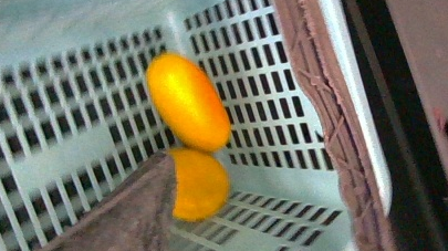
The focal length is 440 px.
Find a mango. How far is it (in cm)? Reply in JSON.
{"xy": [189, 98], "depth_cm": 42.2}
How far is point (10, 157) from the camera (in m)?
0.350
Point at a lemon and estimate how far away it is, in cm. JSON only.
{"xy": [198, 185], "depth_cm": 42.6}
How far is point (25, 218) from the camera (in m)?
0.347
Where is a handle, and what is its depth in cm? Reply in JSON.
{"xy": [309, 51], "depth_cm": 19.0}
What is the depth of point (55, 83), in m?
0.385
